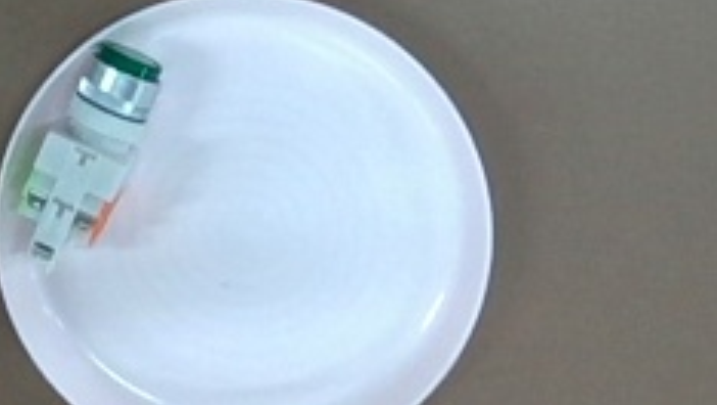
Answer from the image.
Question: Determine the physical width of the plate.
Answer: 7.2 inches or so.

Question: What depth does the camera see the plate at?
Answer: Its depth is about 18.1 inches.

